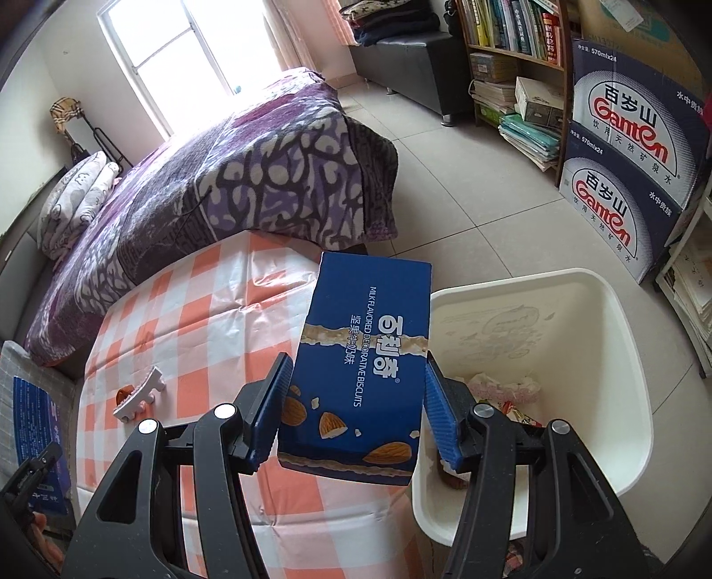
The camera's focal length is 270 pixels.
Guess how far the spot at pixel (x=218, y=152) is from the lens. 45.8 cm
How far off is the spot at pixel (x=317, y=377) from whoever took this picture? 10.4 cm
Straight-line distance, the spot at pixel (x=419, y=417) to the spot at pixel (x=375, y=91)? 198.3 cm
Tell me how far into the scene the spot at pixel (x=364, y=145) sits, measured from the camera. 42.1 cm
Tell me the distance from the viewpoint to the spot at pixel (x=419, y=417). 9.4 cm
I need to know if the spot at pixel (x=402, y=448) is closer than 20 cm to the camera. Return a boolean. true
